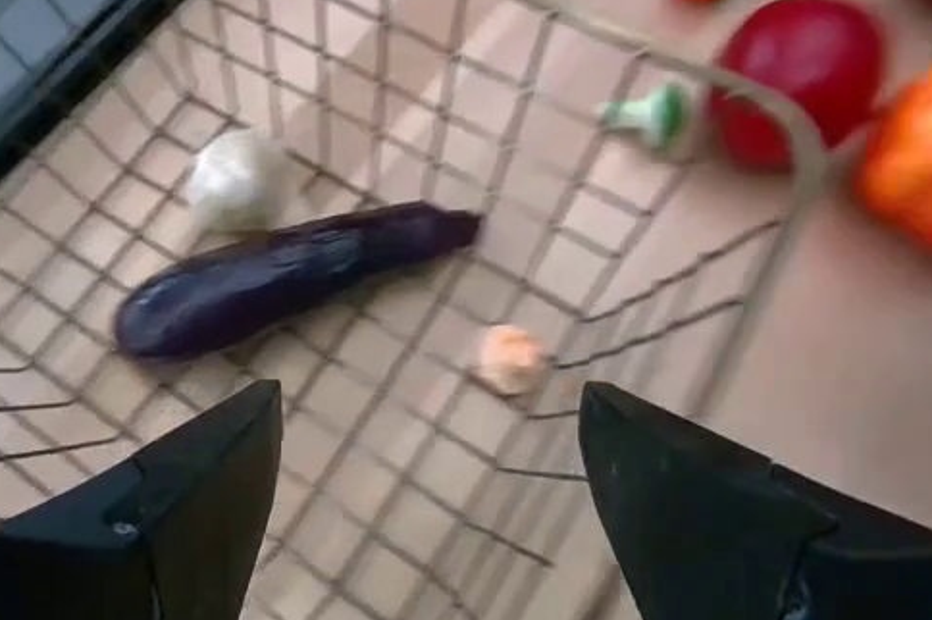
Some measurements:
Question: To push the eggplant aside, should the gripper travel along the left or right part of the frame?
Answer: left

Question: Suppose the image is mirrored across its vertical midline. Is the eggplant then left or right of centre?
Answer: right

